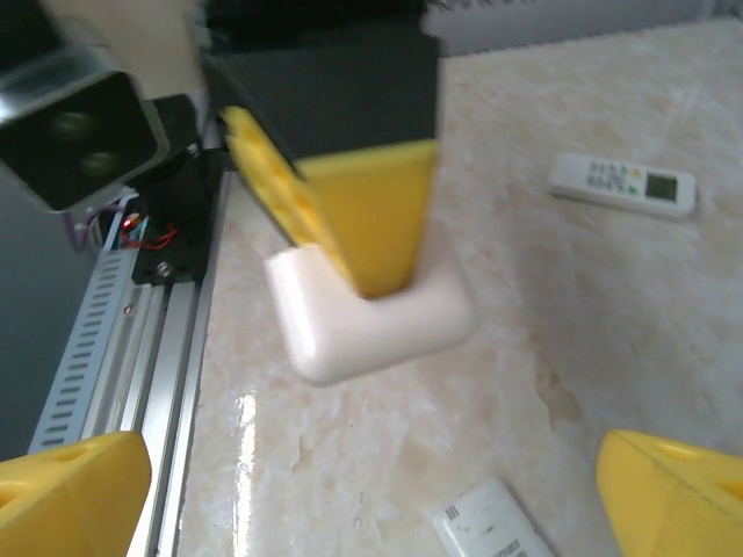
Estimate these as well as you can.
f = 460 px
If the robot pushed the white remote control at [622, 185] sideways toward the white plastic remote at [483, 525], would it push to the right or left, as seen by the camera? Answer: left
Would pushing the white plastic remote to the left, as seen from the camera, move it toward the white remote control? Answer: no
To stretch a string straight from the camera to one object, which needs the longer string, the white remote control or the white plastic remote? Answer: the white remote control
Advising a photographer using on-camera flash on two matching objects: which risks being overexposed, the white remote control or the white plastic remote? Answer: the white plastic remote
